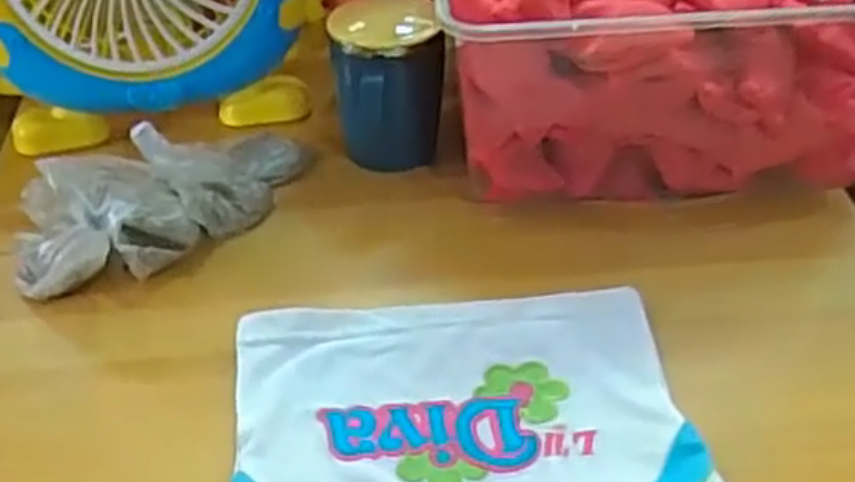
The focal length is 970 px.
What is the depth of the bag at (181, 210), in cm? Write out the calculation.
Endpoints: (16, 261), (308, 150)
Real size ≈ 21.0 cm
Apparent size = √((308 − 16)² + (261 − 150)²) = 312 px
Depth = focal length × real size / apparent size = 970 × 21.0 / 312 = 65.3 cm
